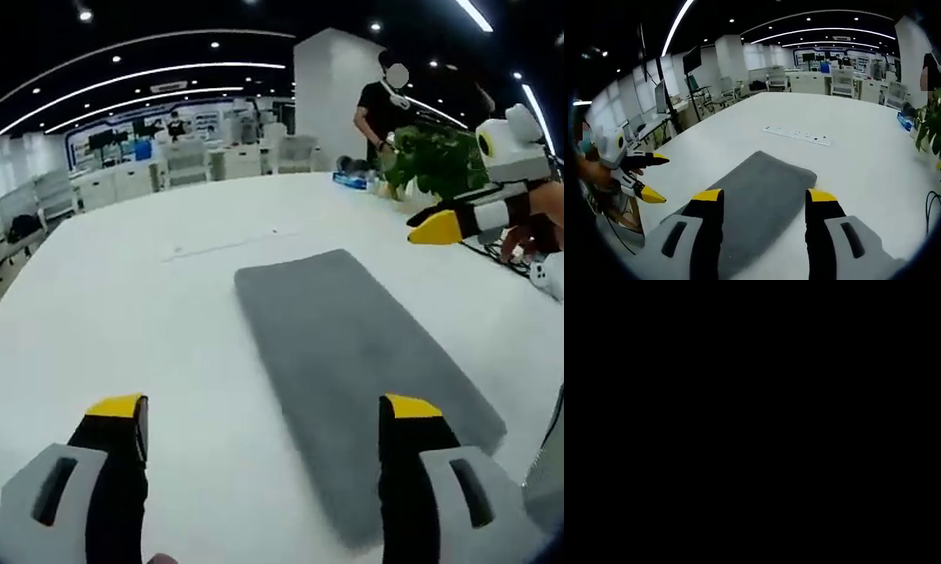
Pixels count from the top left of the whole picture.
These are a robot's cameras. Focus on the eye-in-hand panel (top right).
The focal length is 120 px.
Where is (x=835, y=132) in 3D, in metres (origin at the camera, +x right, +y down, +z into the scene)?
(0.270, -0.015, 0.392)

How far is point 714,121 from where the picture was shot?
0.676m

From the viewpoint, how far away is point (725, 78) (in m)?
3.129

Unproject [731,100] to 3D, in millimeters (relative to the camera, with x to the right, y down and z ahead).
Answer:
(-757, -935, 3039)

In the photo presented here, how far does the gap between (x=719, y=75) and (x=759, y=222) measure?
208.50 inches

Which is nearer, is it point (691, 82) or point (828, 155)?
point (828, 155)

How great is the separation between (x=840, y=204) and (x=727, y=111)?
30.89 inches

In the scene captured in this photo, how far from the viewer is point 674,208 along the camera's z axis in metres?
0.222

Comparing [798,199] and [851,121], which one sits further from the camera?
[851,121]

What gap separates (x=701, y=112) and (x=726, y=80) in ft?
4.782

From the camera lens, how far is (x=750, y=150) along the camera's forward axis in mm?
393

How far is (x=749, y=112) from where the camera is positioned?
704mm

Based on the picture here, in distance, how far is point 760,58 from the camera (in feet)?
17.069

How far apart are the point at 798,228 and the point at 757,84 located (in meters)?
2.601

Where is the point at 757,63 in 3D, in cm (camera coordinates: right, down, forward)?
(-14.8, -341.9, 513.6)

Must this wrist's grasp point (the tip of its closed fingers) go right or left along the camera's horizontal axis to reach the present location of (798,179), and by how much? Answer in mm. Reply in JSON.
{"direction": "right", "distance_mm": 68}

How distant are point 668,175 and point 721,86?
3405 mm

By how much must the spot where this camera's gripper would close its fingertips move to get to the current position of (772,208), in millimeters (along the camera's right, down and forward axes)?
(12, 82, 81)

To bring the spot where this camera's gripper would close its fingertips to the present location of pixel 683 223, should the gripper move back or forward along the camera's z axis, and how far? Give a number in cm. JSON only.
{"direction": "back", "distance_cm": 8.1}

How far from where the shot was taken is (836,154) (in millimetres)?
299

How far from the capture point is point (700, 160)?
0.386 metres

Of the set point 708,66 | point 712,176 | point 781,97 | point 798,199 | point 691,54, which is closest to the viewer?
point 798,199

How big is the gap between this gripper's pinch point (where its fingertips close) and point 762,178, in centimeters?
15.3

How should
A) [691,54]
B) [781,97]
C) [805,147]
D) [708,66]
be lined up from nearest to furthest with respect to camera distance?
1. [805,147]
2. [781,97]
3. [691,54]
4. [708,66]

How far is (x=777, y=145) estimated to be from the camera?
0.391 m

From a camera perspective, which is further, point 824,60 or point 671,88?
point 824,60

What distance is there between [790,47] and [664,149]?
7410 mm
